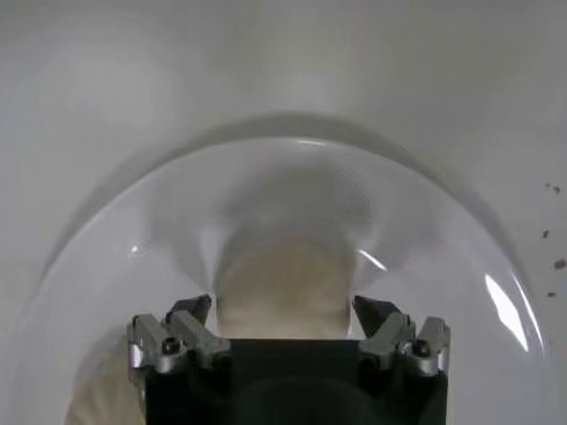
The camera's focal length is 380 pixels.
Prompt: I'd like the distance from the camera to pixel (12, 402).
Response: I'd estimate 21.1 cm.

Prompt: Give the depth of pixel (396, 271) relative to the camera.
Response: It's about 24.6 cm away.

Prompt: Estimate how far pixel (222, 98) lies from pixel (396, 271) in the physical scene.
Response: Straight line: 16.0 cm.

Prompt: Distance between pixel (271, 139) and pixel (344, 113) please
Response: approx 5.8 cm

Prompt: Guess how far pixel (519, 222) is from the lens.
Response: Around 25.9 cm.

